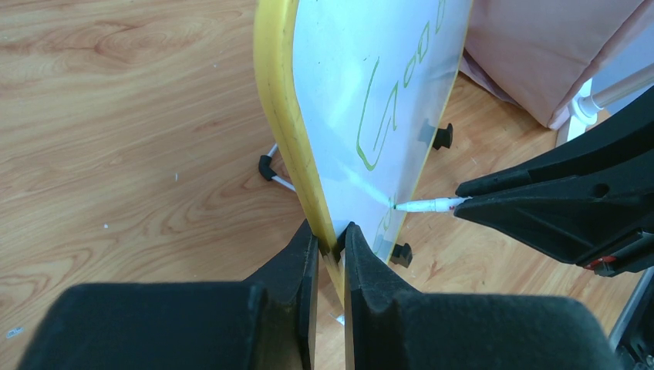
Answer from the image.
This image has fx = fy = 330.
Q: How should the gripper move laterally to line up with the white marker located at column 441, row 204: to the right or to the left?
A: Right.
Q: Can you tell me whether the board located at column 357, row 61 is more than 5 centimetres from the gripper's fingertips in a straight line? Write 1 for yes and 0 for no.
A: 1
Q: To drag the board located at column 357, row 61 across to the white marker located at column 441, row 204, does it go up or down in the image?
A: Down.
